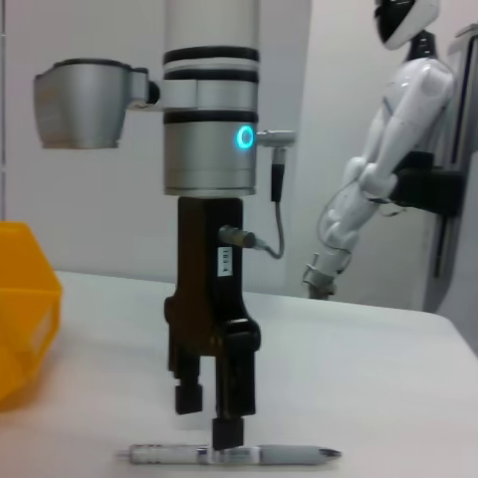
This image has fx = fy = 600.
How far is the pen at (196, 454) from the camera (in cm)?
40.0
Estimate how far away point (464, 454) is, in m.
0.428
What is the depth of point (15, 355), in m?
0.428
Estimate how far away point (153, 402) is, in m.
0.478
